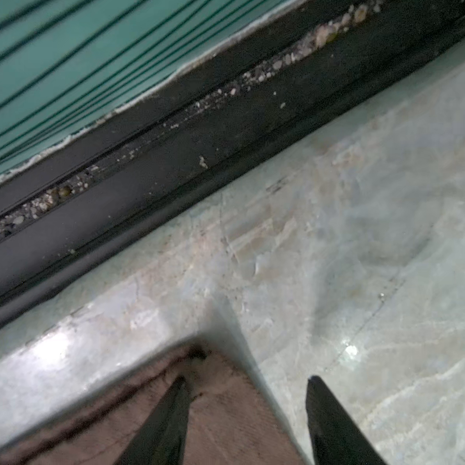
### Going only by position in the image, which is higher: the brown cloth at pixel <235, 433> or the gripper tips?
The gripper tips

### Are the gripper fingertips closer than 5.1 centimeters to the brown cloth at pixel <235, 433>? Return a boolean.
True

